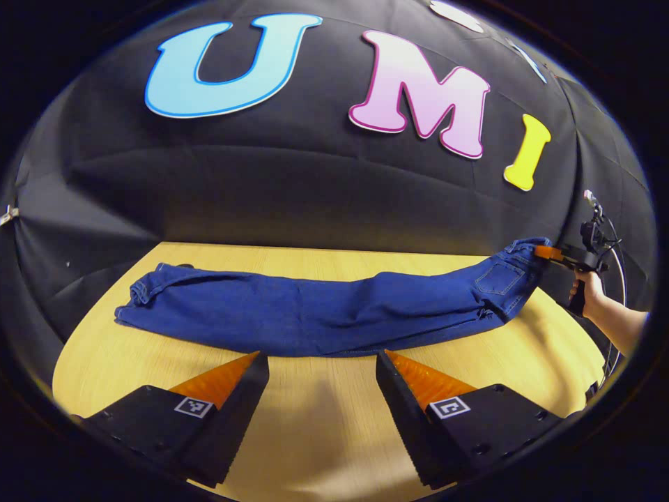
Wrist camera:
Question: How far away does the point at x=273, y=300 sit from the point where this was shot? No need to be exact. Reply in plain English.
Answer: The point at x=273, y=300 sits about 14 inches away.

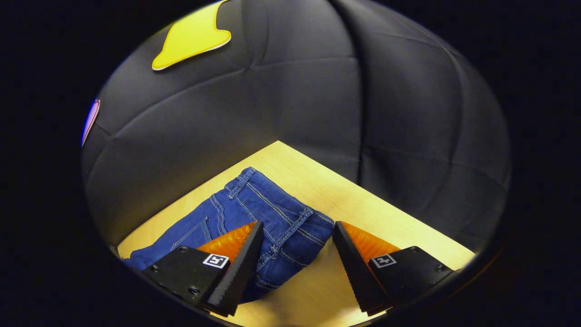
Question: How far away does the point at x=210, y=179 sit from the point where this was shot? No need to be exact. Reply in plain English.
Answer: The point at x=210, y=179 sits about 13 inches away.

